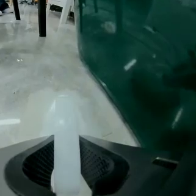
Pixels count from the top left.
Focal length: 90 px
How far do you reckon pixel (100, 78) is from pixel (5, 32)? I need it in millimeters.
They're about 509 millimeters apart.

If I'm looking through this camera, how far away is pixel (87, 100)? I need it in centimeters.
Pixel (87, 100) sits about 23.2 centimeters away.

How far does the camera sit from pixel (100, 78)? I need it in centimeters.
Depth: 28.3 centimeters.

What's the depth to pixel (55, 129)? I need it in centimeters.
15.3 centimeters from the camera.

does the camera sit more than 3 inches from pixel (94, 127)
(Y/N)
Y.

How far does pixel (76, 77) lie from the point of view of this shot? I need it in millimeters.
Pixel (76, 77) sits about 262 millimeters away.

